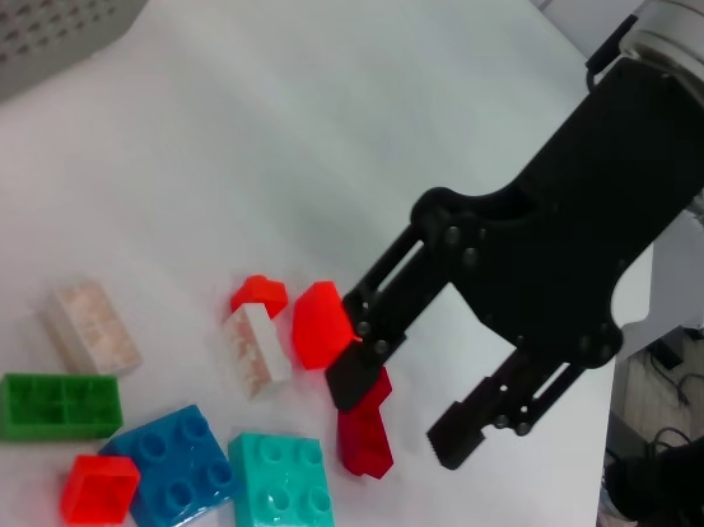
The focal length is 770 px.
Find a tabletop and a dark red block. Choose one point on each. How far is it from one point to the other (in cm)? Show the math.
Tabletop: at (366, 107), depth ≈ 45.9 cm
Dark red block: at (366, 427), depth ≈ 28.6 cm
Difference across the image ≈ 14.5 cm
Depth difference = 45.9 − 28.6 = 17.3 cm
Straight-line distance = √(difference across the image² + depth difference²) = √(14.5² + 17.3²) = 22.6 cm
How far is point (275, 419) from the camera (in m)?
0.274
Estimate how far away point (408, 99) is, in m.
0.505
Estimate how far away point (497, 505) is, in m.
0.321
